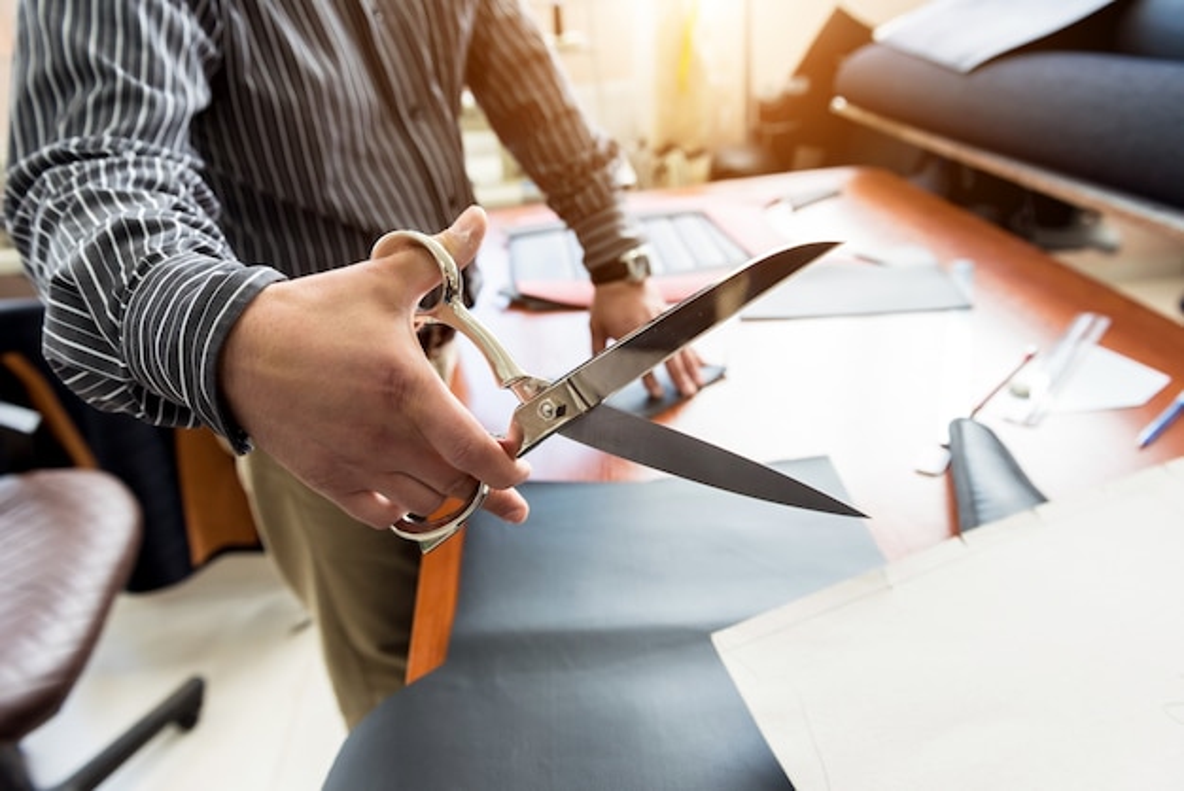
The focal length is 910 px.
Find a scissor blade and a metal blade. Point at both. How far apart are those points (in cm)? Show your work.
Scissor blade: pixel (693, 460), depth ≈ 43.5 cm
Metal blade: pixel (655, 345), depth ≈ 42.0 cm
Gap in the image plane ≈ 5.8 cm
Depth gap = 43.5 − 42.0 = 1.5 cm
Distance = √(gap in the image plane² + depth gap²) = √(5.8² + 1.5²) = 6.0 cm
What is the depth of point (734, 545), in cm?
51.8
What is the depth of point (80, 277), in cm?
40.6
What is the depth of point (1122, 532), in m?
0.437
